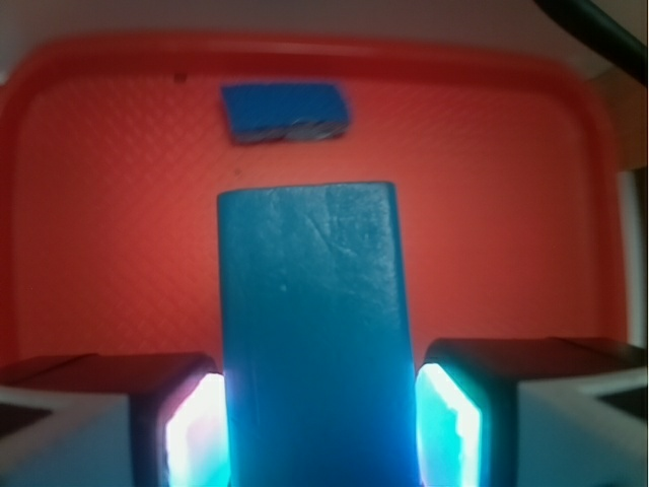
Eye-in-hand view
Operator: Tell me the distance from the viewpoint to the orange tray seen at (102, 204).
Robot: about 0.181 m
Operator: Could you estimate how far the surface at (20, 167) is from the camera?
Robot: about 0.176 m
Operator: Please estimate how far the surface at (20, 167) lies from the orange tray seen at (102, 204).
Robot: about 0.053 m
Operator: Q: distance between the surface at (624, 144) and the surface at (31, 70)?
Robot: about 0.388 m
Operator: Please report the distance between the lens and the surface at (327, 66).
Robot: about 0.197 m
Operator: How far does the camera sit from the surface at (31, 70)?
Robot: about 0.166 m
Operator: Report the point-to-point distance between the surface at (453, 269) and the surface at (500, 115).
Robot: about 0.112 m
Operator: what's the real distance the surface at (327, 66) to the surface at (177, 200)
Robot: about 0.118 m
